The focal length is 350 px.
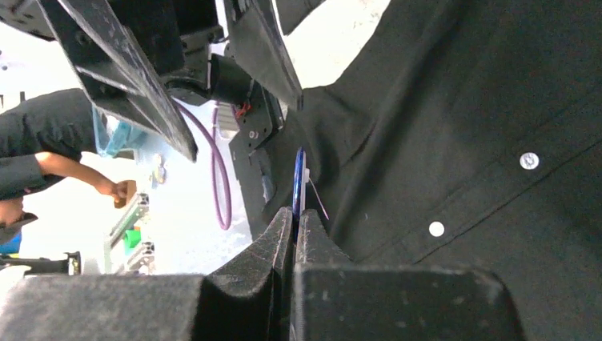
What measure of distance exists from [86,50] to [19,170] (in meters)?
1.639

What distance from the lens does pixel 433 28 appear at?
0.915ft

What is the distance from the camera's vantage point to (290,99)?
193mm

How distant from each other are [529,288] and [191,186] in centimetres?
55.4

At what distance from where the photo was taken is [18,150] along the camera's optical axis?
1486mm

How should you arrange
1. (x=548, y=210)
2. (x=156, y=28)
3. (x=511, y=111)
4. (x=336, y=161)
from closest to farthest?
(x=156, y=28) < (x=548, y=210) < (x=511, y=111) < (x=336, y=161)

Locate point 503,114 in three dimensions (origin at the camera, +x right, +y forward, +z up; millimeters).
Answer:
(148, 248, 41)

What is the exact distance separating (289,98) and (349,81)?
0.634 feet

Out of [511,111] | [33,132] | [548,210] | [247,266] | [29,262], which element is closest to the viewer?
[247,266]

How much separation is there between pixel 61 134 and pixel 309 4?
4.948ft

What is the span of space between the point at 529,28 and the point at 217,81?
13.75 inches

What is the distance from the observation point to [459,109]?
0.896 feet

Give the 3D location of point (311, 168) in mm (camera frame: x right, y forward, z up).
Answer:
(12, 381, 2)

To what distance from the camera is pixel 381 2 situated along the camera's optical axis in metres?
0.348

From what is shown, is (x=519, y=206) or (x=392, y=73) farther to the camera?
(x=392, y=73)

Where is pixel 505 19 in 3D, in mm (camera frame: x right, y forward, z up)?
(151, 249, 111)

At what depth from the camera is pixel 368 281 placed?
32mm

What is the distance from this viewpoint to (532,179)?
0.756 ft

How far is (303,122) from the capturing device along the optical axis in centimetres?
38.3

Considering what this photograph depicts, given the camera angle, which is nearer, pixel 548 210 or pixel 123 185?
pixel 548 210

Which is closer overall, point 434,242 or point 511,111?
point 511,111

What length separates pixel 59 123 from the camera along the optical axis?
4.957 ft

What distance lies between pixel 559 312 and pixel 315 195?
0.233 meters
